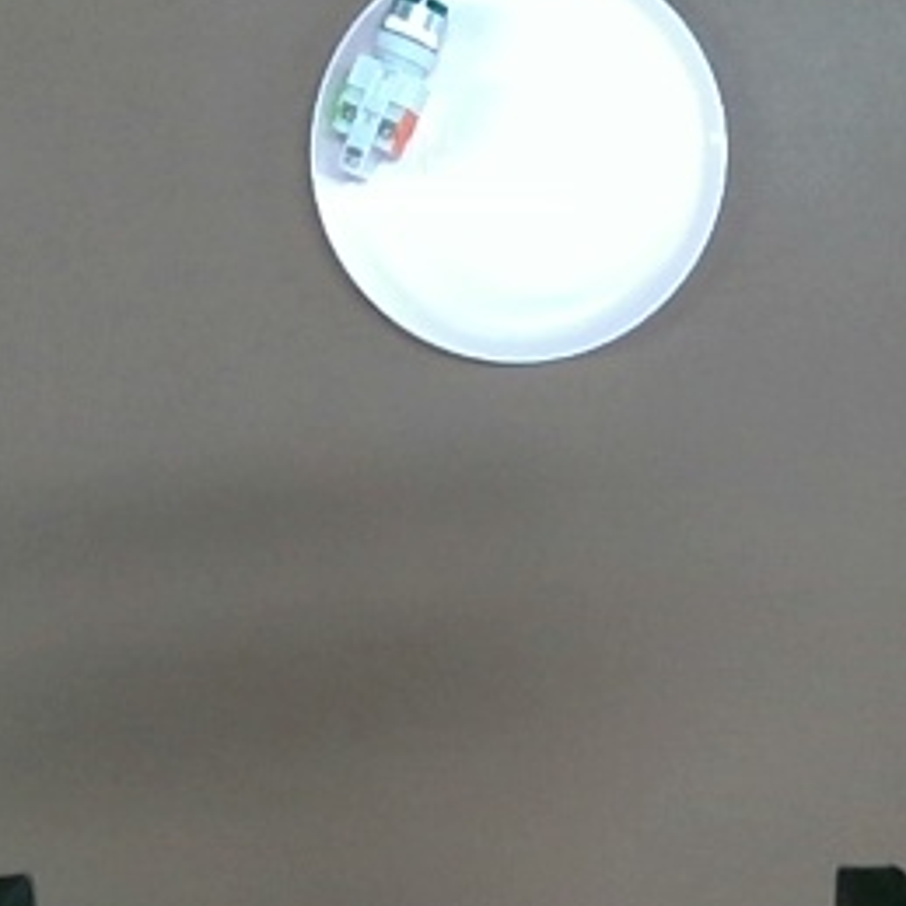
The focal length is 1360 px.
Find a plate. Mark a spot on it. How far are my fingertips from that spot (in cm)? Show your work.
Where the fingertips would meet: at (436, 897), depth ≈ 16.4 cm
Plate: at (543, 208), depth ≈ 61.5 cm
Ahead = object depth - fingertip depth = 61.5 - 16.4 = 45.1 cm
Right of the fingertips ≈ 1.9 cm
Down from the fingertips ≈ -14.9 cm
Straight-line distance = sqrt(ahead^2 + right^2 + down^2) = sqrt(45.1^2 + 1.9^2 + (-14.9)^2) = 47.5 cm
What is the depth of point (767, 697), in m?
0.641
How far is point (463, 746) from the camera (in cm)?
64.8
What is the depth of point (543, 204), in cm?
61.5
